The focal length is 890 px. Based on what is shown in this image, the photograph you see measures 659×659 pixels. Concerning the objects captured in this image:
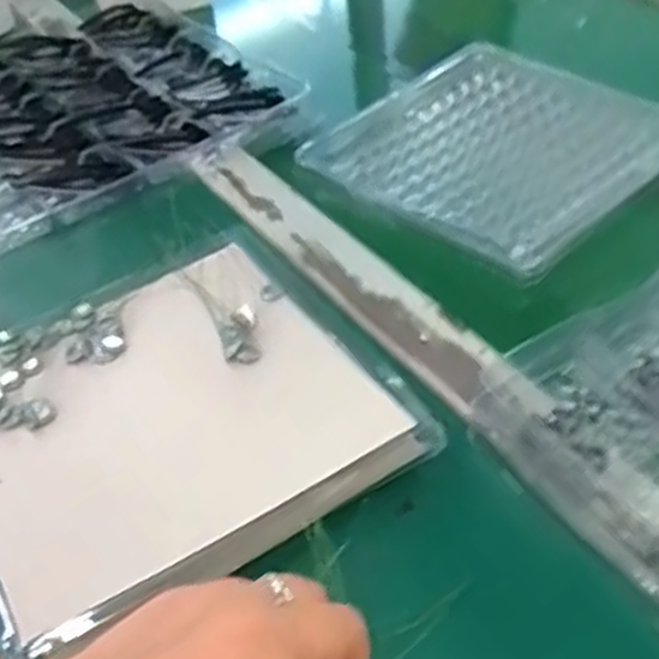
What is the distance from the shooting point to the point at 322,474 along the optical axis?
0.392 meters

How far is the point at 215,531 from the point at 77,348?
6.17 inches

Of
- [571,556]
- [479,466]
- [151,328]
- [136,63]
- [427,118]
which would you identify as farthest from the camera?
[136,63]

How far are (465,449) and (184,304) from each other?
0.174 m

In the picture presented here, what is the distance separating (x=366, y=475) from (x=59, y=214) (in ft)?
1.071

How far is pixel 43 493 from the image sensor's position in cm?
40.9

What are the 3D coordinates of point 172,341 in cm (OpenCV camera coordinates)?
(-8.4, 0.7, 47.8)

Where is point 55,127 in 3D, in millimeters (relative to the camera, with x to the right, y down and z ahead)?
(-215, -158, 706)

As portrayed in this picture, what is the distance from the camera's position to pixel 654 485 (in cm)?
38.0

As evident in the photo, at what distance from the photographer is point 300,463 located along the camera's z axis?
15.67 inches

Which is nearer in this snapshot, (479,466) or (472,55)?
(479,466)

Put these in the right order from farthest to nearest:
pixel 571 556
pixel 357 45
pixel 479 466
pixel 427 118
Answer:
pixel 357 45 > pixel 427 118 > pixel 479 466 > pixel 571 556

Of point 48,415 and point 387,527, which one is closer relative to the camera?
point 387,527

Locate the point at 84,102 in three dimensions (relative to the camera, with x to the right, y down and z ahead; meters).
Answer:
(-0.200, -0.185, 0.734)

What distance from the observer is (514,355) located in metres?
0.438

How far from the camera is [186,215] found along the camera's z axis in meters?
0.570

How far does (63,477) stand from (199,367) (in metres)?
0.087

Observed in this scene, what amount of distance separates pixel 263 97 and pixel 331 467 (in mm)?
400

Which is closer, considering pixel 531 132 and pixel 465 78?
pixel 531 132

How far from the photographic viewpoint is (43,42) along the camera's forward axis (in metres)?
0.822

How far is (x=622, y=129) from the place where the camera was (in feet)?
2.112

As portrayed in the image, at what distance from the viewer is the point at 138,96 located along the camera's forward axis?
29.01 inches

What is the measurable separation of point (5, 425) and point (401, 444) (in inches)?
7.88
